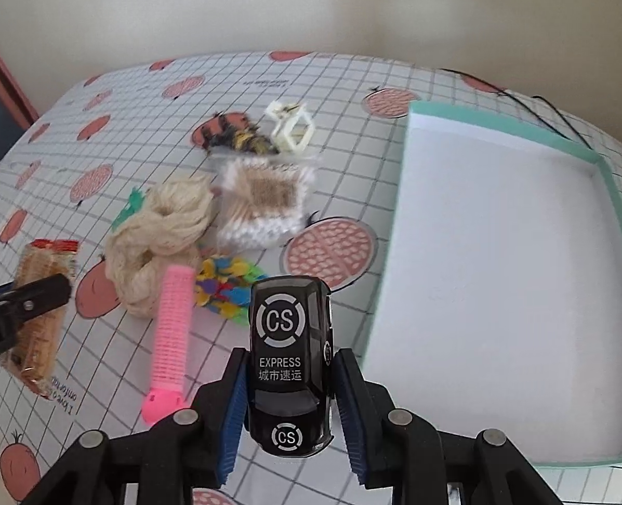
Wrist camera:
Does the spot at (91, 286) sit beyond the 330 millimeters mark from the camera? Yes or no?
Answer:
no
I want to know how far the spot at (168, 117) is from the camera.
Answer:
37.7 centimeters
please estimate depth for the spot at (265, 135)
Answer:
31.5 centimeters
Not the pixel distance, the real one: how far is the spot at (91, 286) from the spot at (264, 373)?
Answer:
22.9 centimeters
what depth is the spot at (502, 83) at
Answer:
38.3 centimeters
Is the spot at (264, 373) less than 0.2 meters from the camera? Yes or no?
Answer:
yes
